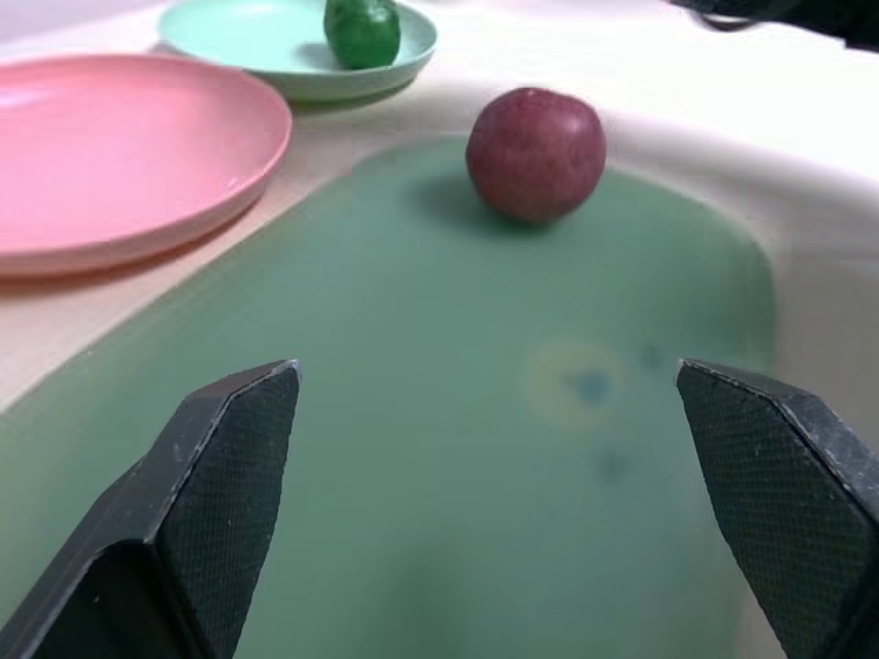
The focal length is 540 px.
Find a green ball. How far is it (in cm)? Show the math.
Location: (363, 30)
Endpoints: (326, 35), (400, 35)
Span in pixels = 400 - 326 = 74 px
Real span ~ 5.1 cm
Depth = focal length * real span / span in pixels = 540 * 5.1 / 74 = 37.2 cm
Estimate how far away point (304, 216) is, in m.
0.26
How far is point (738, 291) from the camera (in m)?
0.23
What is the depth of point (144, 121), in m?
0.31
